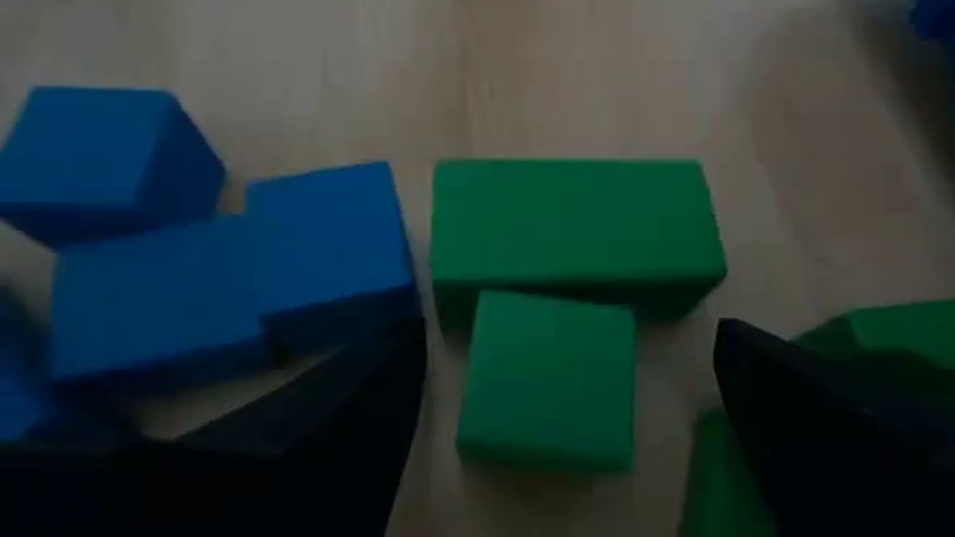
### Does dragging the blue blocks rightward take it away from the middle of the image?
no

### Turning the photo upside down by spinning it 180 degrees, on which side would the blue blocks appear, right or left?
right

